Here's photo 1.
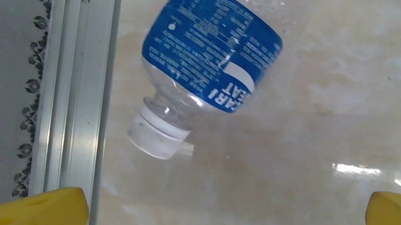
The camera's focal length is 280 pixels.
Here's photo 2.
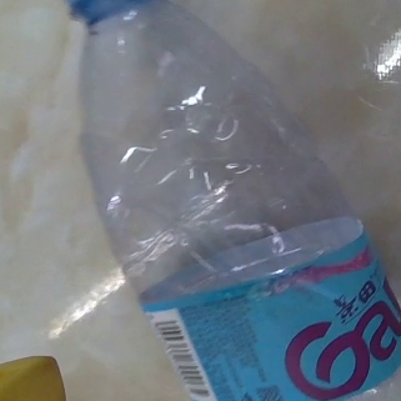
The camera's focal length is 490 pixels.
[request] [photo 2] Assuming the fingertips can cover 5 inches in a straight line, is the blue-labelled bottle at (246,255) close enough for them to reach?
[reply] Yes.
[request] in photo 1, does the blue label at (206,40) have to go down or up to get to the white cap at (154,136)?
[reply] Down.
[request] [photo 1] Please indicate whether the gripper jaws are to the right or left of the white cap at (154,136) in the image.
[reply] Right.
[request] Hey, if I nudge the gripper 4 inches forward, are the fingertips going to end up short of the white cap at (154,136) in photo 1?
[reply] No.
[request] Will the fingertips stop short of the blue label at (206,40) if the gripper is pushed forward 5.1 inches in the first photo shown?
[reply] No.
